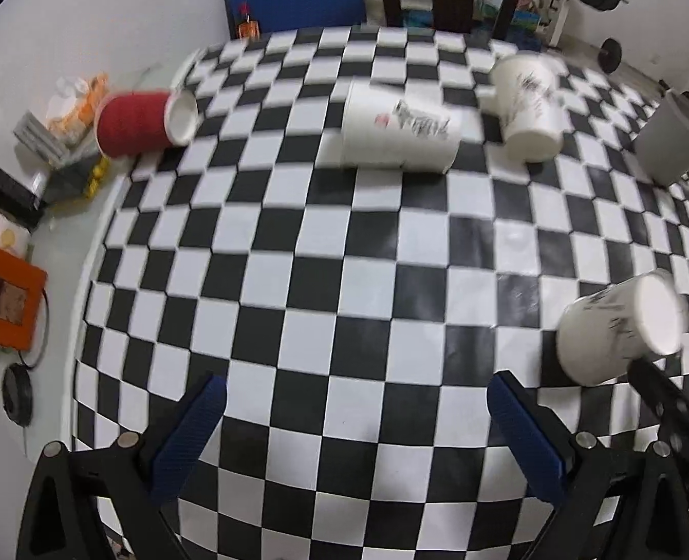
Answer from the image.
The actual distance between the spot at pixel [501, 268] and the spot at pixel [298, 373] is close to 16.9 cm.
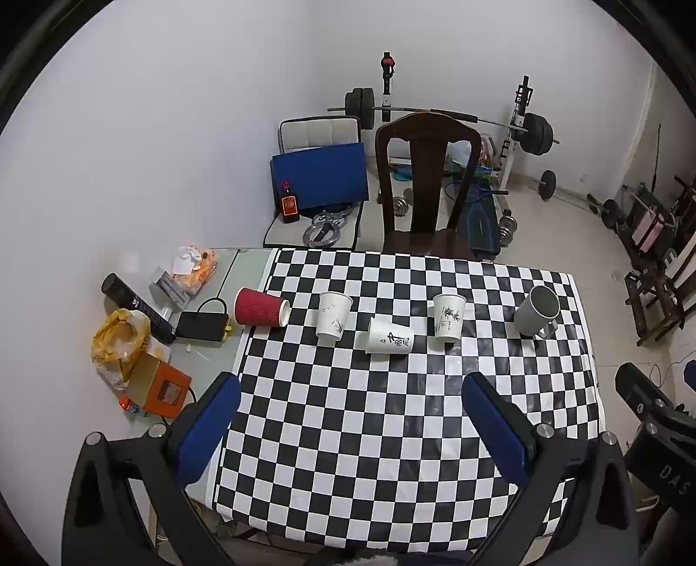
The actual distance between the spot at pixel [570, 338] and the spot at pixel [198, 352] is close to 93.0 cm.
